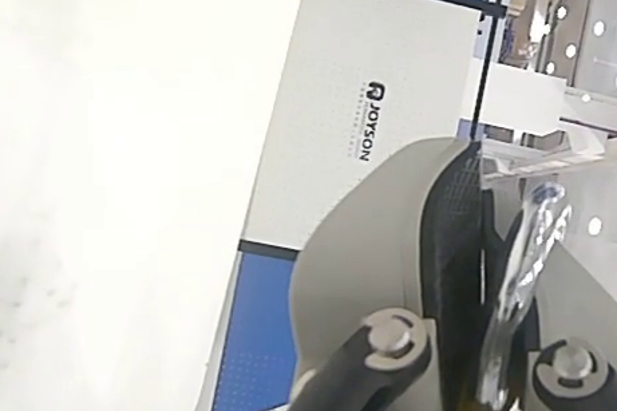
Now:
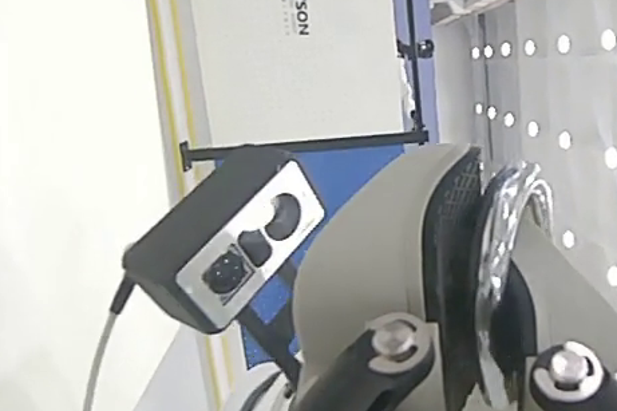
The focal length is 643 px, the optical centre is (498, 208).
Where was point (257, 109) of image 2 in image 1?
[298, 214]
